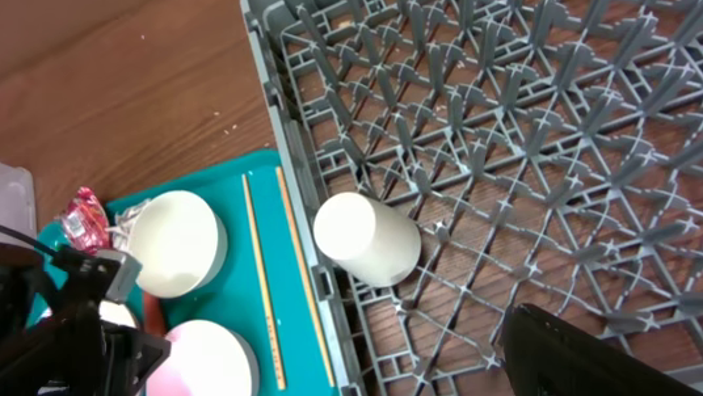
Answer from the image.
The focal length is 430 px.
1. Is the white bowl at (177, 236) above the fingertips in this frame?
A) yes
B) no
A
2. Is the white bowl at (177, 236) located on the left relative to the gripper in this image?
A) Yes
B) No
A
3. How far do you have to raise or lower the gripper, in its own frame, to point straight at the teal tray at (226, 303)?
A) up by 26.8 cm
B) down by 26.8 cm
B
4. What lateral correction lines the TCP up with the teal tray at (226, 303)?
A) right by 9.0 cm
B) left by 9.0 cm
B
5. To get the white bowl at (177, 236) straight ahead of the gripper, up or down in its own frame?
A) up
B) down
B
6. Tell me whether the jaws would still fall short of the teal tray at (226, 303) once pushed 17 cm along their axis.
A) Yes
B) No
A
